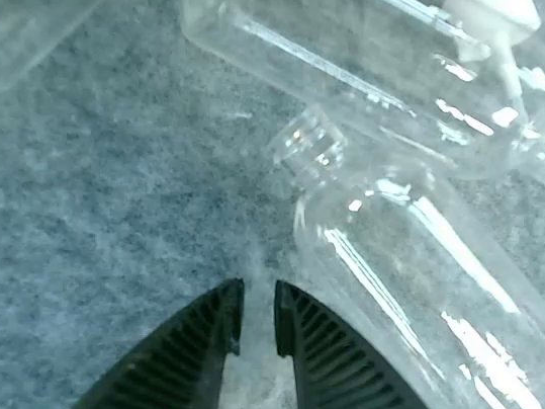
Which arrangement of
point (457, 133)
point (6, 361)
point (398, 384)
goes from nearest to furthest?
point (398, 384) < point (6, 361) < point (457, 133)

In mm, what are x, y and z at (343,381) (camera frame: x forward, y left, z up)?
(88, -14, -34)

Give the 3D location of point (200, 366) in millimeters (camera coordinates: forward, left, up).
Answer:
(93, 15, -33)

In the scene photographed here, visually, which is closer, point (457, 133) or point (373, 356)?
point (373, 356)

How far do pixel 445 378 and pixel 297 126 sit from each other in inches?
3.51

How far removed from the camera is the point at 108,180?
0.128m

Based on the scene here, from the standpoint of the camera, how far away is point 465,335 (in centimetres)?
14.0

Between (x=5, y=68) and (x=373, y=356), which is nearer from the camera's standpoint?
(x=373, y=356)

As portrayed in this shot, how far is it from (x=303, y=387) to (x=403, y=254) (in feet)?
0.210

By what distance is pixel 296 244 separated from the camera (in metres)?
0.134

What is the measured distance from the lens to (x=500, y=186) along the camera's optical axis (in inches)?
5.68

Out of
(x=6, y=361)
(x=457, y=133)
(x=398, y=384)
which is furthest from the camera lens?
(x=457, y=133)

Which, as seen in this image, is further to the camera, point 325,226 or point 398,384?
point 325,226

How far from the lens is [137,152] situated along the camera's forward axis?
0.129 m

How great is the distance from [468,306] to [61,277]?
0.119 meters

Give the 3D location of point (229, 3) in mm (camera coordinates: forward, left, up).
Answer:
(136, 13, 59)

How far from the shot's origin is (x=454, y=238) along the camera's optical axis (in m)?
0.141

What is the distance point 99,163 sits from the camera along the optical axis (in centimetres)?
12.7

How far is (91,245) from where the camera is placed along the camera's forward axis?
0.126 metres

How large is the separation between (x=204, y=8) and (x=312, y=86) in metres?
0.039

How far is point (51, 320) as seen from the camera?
0.123 metres

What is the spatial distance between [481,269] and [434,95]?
0.057 metres

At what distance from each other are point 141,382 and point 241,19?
0.336 feet
